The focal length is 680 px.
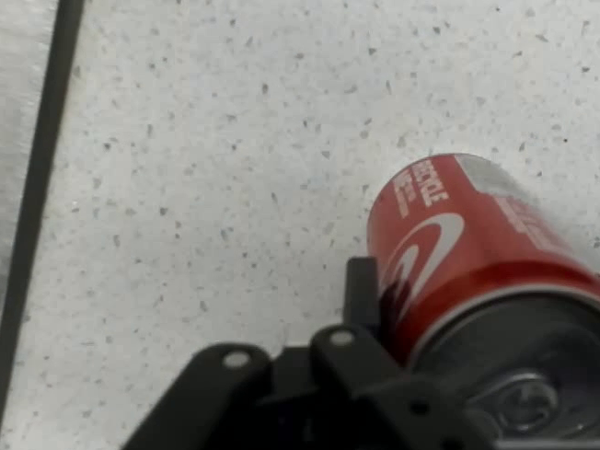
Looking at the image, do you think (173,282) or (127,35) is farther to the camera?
(173,282)

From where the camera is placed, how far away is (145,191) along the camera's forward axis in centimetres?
22.5

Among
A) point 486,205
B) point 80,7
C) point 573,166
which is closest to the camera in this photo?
point 486,205

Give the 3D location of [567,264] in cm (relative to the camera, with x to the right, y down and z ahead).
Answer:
(5.6, 0.8, 13.8)

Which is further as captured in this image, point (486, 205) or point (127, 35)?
point (127, 35)

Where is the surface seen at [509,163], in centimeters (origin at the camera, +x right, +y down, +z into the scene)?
(7.1, -2.1, 22.2)

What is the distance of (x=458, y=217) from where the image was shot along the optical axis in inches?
6.47

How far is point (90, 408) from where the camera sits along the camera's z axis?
253mm

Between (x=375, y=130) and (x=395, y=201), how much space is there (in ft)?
0.104

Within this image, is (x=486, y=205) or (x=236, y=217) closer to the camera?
(x=486, y=205)

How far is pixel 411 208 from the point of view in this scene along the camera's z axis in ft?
0.607

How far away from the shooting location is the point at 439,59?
21.1 centimetres

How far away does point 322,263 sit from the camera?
0.235m

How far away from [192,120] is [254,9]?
0.039 meters

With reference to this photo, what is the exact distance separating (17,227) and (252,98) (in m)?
0.082

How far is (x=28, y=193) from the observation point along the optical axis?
214 mm

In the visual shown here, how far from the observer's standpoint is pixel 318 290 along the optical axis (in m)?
0.238

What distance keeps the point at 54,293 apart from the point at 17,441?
0.062 metres

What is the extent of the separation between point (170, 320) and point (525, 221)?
5.23 inches

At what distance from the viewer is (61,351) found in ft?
0.801

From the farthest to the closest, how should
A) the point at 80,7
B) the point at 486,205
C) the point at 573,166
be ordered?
the point at 573,166
the point at 80,7
the point at 486,205

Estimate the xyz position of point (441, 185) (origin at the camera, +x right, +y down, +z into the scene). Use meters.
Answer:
(0.040, -0.011, 0.189)

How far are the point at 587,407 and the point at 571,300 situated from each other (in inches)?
0.99
